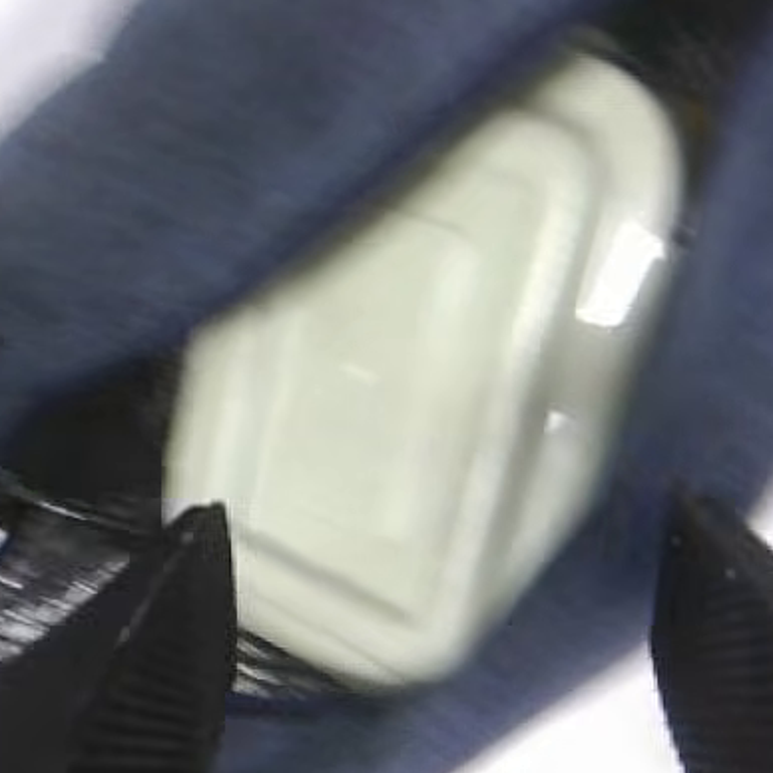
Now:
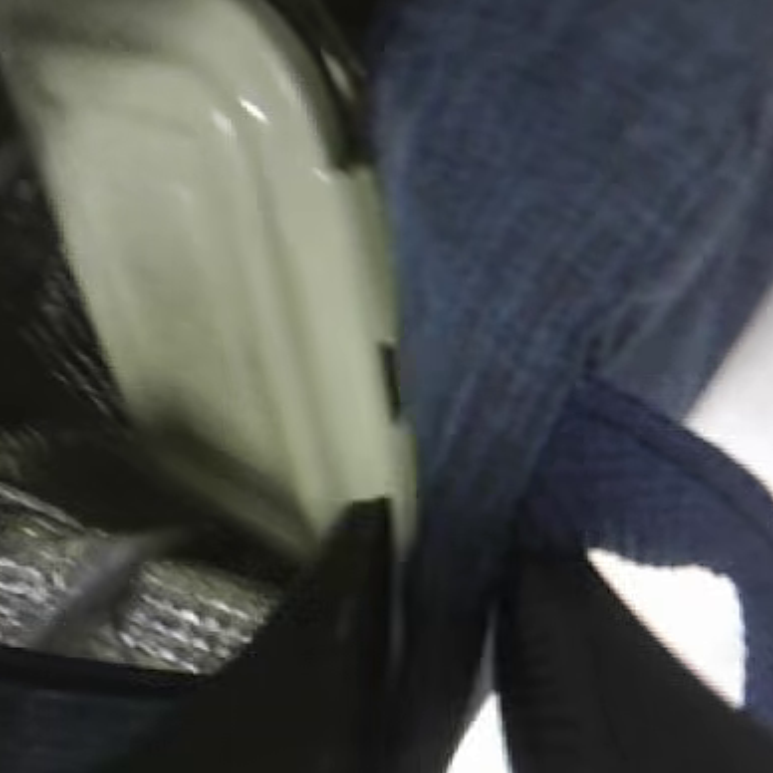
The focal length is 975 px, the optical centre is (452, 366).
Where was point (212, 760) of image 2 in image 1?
on the gripper
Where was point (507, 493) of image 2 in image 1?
moved
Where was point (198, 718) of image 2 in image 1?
on the gripper
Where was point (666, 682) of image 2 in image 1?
on the gripper
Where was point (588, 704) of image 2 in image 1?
on the gripper
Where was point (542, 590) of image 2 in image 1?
on the gripper
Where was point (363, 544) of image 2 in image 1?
on the gripper
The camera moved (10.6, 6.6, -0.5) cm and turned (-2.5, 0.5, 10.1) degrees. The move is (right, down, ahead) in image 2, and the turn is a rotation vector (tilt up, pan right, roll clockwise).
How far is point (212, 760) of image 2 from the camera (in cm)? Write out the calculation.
In image 1: it moves with the camera, so can't triangulate
Depth ≈ 6.8 cm
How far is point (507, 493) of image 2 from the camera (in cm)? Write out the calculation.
In image 1: it moved, so can't triangulate
Depth ≈ 11.1 cm
